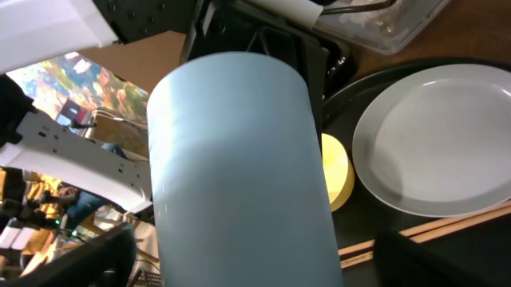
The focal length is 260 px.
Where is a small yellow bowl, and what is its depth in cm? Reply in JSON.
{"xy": [338, 168], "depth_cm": 34.3}
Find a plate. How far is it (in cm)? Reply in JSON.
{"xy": [432, 139], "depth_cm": 31.3}
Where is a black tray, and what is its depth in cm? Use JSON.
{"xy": [474, 248], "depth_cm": 24.7}
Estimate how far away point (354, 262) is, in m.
0.32
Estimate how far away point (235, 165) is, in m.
0.07
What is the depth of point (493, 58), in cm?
30.5
